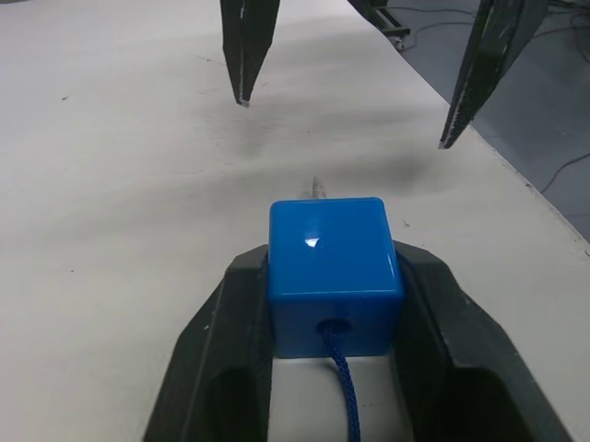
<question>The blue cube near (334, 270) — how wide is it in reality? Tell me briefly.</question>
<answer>Just about 2.7 cm.</answer>
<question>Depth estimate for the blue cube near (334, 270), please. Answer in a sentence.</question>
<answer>It's roughly 7.7 cm from the lens.</answer>
